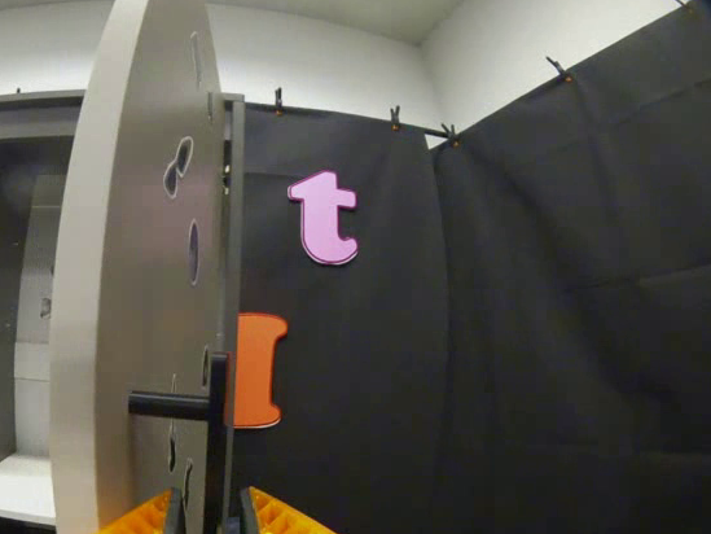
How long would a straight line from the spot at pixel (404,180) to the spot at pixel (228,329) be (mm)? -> 925
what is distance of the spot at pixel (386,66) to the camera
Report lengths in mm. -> 1957
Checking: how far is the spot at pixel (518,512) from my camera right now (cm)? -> 81.3
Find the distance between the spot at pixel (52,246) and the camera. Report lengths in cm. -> 61.2
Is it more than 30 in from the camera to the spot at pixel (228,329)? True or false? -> false
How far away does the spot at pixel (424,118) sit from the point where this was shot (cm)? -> 193.3
